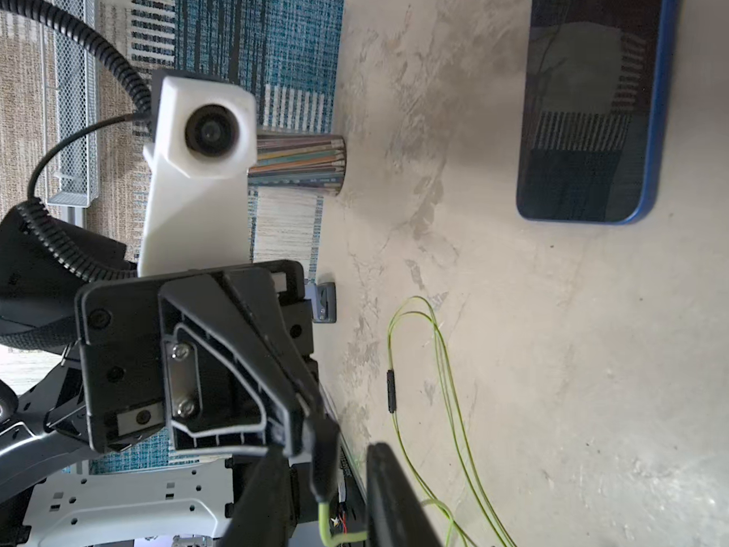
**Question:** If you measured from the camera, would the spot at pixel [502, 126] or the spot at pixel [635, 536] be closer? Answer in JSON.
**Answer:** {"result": "spot at pixel [635, 536]"}

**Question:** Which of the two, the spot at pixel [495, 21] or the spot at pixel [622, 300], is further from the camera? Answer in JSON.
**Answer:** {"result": "spot at pixel [495, 21]"}

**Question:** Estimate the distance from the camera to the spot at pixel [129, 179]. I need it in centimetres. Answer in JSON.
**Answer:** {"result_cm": 59.0}

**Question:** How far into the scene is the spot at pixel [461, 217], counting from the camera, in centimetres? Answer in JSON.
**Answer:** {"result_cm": 29.5}

